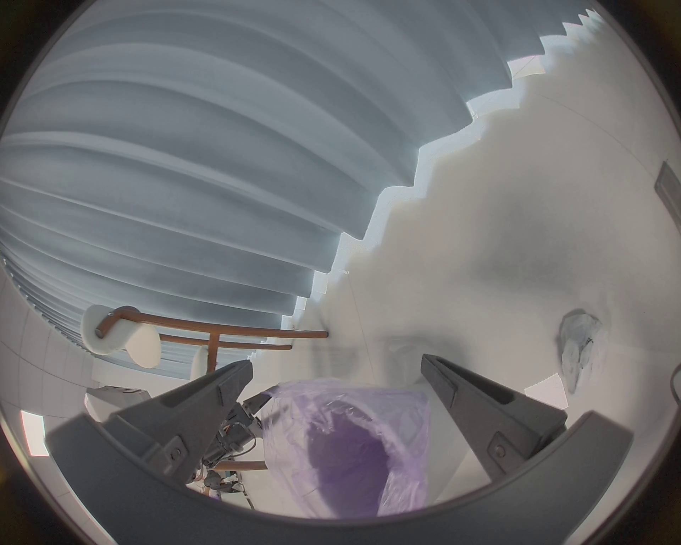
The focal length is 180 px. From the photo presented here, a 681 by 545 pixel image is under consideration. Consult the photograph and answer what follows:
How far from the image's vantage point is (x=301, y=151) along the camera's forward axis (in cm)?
38.8

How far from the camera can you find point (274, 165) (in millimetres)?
370

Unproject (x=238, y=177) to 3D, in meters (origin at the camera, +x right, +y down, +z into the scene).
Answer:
(-0.218, -0.208, 0.337)

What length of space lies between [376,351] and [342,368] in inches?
6.35

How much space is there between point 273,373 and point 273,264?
29.86 inches

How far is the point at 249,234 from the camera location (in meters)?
0.493

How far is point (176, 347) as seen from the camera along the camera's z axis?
3.515 feet

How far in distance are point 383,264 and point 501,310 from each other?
0.314m

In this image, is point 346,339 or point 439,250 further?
point 346,339

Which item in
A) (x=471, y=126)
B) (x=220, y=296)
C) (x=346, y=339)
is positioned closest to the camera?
(x=471, y=126)

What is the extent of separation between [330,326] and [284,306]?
0.302 metres

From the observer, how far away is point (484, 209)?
299mm

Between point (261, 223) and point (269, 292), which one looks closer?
point (261, 223)

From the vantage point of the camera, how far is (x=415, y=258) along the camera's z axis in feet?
1.387

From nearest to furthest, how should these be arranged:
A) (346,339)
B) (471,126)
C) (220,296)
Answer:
1. (471,126)
2. (346,339)
3. (220,296)

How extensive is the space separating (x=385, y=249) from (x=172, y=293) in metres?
0.815

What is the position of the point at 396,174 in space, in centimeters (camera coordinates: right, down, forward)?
(15.0, -26.5, 44.0)

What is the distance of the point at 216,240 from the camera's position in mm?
450

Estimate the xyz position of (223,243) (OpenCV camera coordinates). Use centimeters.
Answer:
(-33.1, -8.6, 46.6)

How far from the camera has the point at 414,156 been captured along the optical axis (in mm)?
417

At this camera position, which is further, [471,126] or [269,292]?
[269,292]

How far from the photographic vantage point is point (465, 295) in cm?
31.3

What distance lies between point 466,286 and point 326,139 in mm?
443
